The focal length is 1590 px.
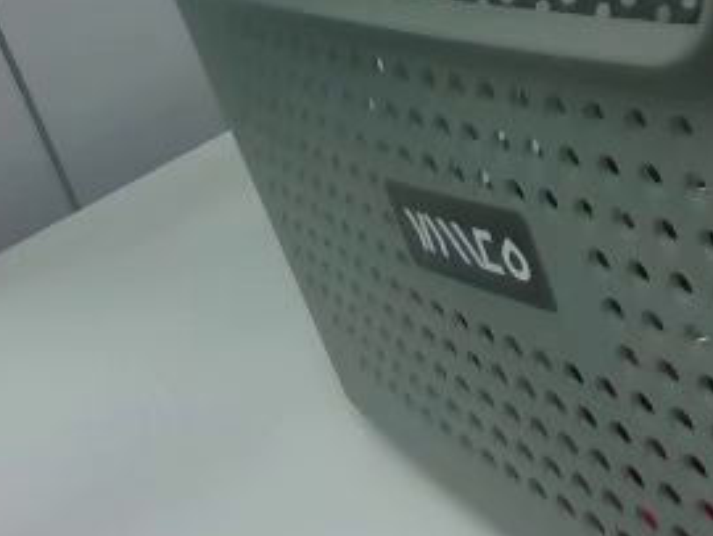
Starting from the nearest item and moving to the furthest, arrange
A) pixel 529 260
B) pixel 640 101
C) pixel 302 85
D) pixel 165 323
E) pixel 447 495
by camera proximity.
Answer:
pixel 640 101 < pixel 529 260 < pixel 302 85 < pixel 447 495 < pixel 165 323

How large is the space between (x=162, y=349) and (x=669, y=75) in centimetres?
36.5

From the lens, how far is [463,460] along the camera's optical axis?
15.63 inches

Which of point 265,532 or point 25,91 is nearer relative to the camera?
point 265,532

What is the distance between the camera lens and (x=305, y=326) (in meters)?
0.556

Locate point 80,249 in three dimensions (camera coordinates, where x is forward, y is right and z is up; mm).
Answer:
(689, -120, 8)

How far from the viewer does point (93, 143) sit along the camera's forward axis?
0.819 m

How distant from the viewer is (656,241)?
0.268 metres

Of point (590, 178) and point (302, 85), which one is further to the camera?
point (302, 85)

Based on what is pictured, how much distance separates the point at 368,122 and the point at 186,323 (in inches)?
10.38

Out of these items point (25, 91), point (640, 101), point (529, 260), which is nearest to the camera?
point (640, 101)

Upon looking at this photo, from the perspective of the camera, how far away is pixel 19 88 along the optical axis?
0.797 meters

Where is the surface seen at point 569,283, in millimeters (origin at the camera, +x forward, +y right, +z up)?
(299, 39, -3)

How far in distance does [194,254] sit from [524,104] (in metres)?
0.378

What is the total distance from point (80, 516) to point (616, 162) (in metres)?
0.280

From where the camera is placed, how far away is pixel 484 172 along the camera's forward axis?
0.304 metres

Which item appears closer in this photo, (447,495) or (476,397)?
(476,397)

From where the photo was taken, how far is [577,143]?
27.1cm

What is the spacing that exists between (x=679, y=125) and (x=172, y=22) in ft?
1.953

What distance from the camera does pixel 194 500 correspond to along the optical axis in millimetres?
481

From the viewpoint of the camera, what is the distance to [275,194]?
1.398 ft

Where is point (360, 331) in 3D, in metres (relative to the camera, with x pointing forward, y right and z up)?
(0.421, 0.001, -0.017)

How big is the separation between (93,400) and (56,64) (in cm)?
28.7
